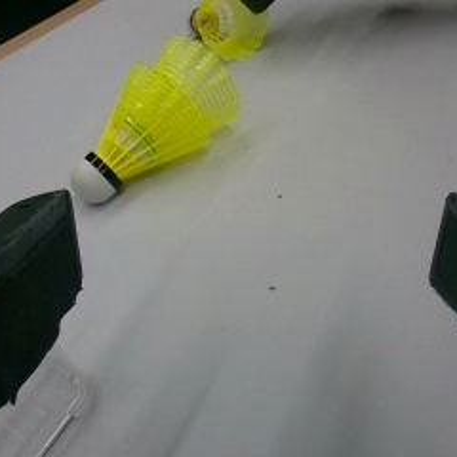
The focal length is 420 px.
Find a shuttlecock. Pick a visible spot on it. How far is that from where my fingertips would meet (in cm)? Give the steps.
Where the fingertips would meet: pixel (246, 210), depth ≈ 10.8 cm
Shuttlecock: pixel (162, 122), depth ≈ 24.4 cm
Forward = object depth − fingertip depth = 24.4 − 10.8 = 13.6 cm
Right of the fingertips ≈ -4.4 cm
Down from the fingertips ≈ -5.8 cm
Straight-line distance = √(forward² + right² + down²) = √(13.6² + (-4.4)² + (-5.8)²) = 15.4 cm
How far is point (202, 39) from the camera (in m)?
0.36
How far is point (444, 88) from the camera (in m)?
0.28
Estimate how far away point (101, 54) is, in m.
0.41
